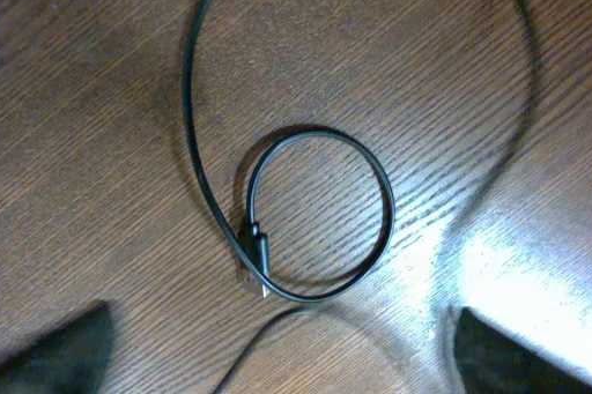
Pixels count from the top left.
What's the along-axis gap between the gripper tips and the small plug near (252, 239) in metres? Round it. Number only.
0.07
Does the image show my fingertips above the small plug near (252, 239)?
no
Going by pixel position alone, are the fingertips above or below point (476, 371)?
above
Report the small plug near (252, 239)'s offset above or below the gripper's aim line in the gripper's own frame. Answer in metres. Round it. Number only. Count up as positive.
-0.02
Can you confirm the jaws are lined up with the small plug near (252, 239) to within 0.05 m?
yes
